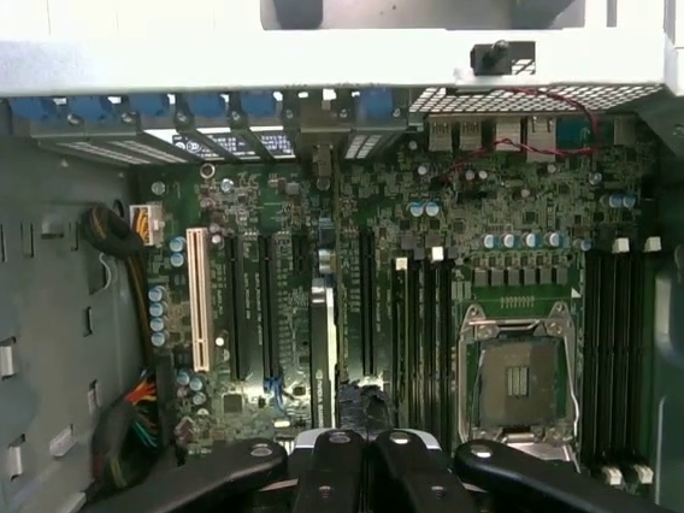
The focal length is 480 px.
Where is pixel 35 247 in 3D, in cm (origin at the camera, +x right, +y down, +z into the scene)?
(-12.5, -0.4, 19.1)

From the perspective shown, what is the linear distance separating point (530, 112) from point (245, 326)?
8.15 inches

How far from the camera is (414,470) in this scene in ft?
0.30

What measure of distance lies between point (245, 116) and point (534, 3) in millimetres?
205

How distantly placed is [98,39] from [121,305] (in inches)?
6.82

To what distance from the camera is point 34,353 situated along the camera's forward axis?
0.19m

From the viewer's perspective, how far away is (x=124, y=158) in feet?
0.80

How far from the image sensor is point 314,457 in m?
0.10

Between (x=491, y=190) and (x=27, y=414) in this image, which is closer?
(x=27, y=414)

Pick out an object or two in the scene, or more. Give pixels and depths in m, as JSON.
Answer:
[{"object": "gpu", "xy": [322, 322], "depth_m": 0.227}, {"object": "CPU socket", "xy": [517, 377], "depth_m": 0.304}, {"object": "green motherboard", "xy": [496, 214], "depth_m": 0.296}]

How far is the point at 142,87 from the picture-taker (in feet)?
0.45

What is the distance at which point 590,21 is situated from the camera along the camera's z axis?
0.31 meters

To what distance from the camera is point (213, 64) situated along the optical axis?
137 millimetres

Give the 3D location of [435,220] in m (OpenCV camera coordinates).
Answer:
(0.058, -0.022, 0.295)

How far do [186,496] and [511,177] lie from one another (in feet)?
0.87

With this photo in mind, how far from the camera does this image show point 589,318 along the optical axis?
0.30 m

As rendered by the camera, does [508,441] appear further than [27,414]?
Yes

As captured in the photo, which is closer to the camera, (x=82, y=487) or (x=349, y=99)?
(x=349, y=99)
